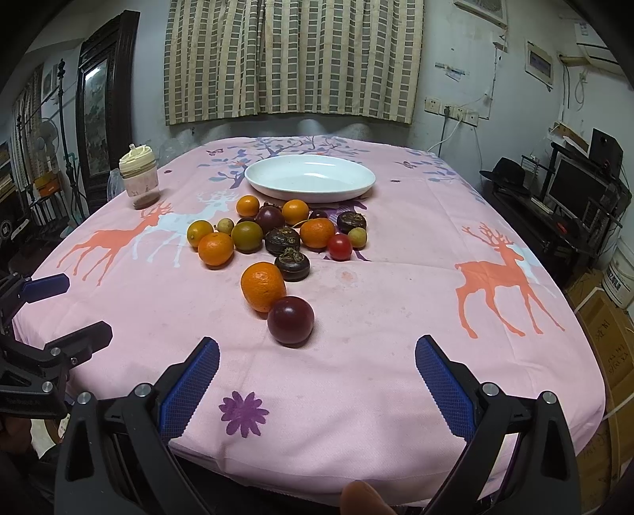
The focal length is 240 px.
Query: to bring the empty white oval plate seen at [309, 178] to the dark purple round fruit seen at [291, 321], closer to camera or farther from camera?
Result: Closer
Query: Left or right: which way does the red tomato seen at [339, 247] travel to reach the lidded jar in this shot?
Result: Left
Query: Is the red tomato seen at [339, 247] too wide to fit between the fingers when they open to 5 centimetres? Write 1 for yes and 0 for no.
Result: 0
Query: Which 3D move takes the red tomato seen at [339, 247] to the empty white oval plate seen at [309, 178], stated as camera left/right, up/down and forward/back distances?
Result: 4.4 centimetres to the left; 17.1 centimetres up; 22.1 centimetres forward
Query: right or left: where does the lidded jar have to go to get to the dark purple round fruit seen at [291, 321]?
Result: Right
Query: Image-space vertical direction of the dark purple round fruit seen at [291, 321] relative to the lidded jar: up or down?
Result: Down
